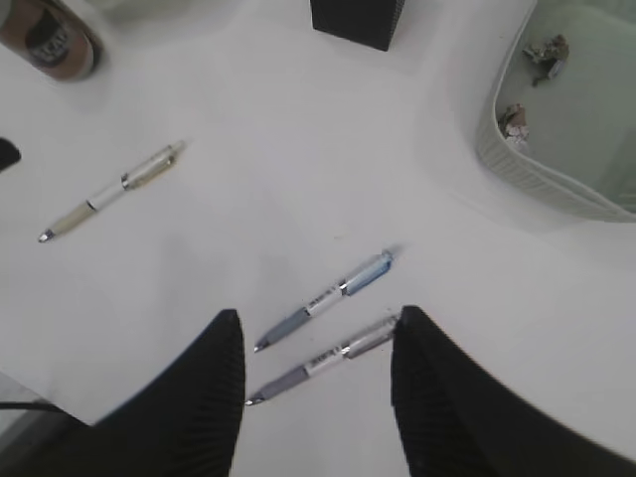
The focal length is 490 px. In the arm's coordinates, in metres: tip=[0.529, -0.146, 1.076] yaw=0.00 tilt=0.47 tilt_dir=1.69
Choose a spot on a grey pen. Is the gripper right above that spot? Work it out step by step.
Grey pen: at (379, 263)
Where the gripper would land: (329, 262)
Gap right in the picture ≈ 0.041 m
Gap up in the picture ≈ -0.001 m
Picture right, in the arm's axes = (cos(yaw), sin(yaw)) = (cos(0.00), sin(0.00)) = (1.000, 0.000)
Picture up, in the arm's axes = (-sin(yaw), cos(yaw)) = (0.000, 1.000)
Move = gap right × picture right + gap up × picture up = 0.041 × (1.000, 0.000) + (-0.001) × (0.000, 1.000) = (0.041, -0.001) m
Target = tip + move = (0.529, -0.146) + (0.041, -0.001) = (0.570, -0.147) m
Length of the move = √(0.041² + (-0.001)²) = 0.041 m
Lined up (within 0.02 m)? 0.041 ≥ 0.02, so no
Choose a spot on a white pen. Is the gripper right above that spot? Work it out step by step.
White pen: at (164, 159)
Where the gripper would land: (329, 262)
Gap right in the picture ≈ -0.145 m
Gap up in the picture ≈ 0.092 m
Picture right, in the arm's axes = (cos(yaw), sin(yaw)) = (cos(0.00), sin(0.00)) = (1.000, 0.000)
Picture up, in the arm's axes = (-sin(yaw), cos(yaw)) = (0.000, 1.000)
Move = gap right × picture right + gap up × picture up = -0.145 × (1.000, 0.000) + 0.092 × (0.000, 1.000) = (-0.145, 0.092) m
Target = tip + move = (0.529, -0.146) + (-0.145, 0.092) = (0.384, -0.054) m
Length of the move = √((-0.145)² + 0.092²) = 0.172 m
Lined up (within 0.02 m)? 0.172 ≥ 0.02, so no
